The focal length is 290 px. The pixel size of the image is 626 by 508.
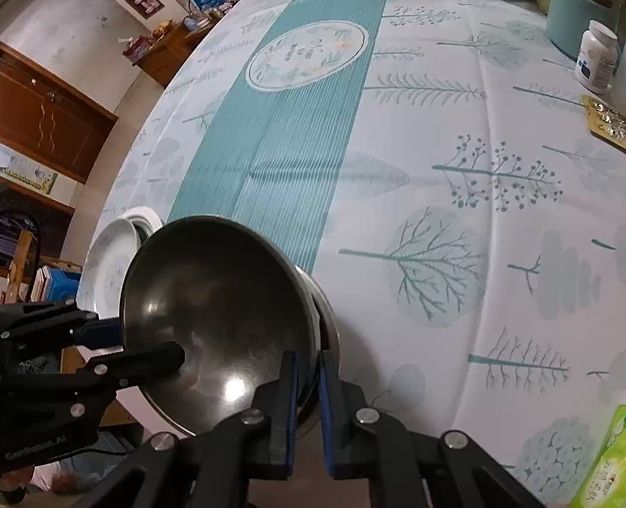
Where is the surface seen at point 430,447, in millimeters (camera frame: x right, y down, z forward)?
(34, 53, 63)

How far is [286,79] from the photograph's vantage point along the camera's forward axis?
362 mm

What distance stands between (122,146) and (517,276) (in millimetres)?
3069

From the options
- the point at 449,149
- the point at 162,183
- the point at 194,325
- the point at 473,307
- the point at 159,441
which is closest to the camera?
the point at 159,441

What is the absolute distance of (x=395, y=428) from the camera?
0.224ft

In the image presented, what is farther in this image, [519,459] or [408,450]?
[519,459]

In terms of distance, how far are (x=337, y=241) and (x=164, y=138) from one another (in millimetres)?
398

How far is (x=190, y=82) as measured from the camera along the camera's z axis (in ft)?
1.602

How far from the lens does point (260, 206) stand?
0.984ft

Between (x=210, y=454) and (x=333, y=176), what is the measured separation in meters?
0.259

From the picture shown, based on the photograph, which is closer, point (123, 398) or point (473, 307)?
point (473, 307)

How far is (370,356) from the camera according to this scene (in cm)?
21.4

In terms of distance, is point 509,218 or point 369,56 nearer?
point 509,218

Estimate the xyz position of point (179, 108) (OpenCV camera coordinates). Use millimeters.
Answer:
(-250, -285, 461)

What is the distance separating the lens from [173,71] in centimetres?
197.7

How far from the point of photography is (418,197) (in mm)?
239

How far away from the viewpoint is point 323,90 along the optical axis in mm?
326

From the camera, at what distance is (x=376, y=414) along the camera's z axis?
0.075 metres

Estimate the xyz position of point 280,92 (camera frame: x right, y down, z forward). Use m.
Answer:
(-0.043, -0.226, 0.356)

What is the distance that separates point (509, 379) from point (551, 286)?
0.082 m

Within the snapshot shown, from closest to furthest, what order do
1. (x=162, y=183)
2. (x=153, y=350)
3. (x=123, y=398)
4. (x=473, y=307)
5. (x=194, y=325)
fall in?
1. (x=153, y=350)
2. (x=194, y=325)
3. (x=473, y=307)
4. (x=123, y=398)
5. (x=162, y=183)

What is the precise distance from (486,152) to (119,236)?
1.564 ft

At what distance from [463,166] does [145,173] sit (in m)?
0.472
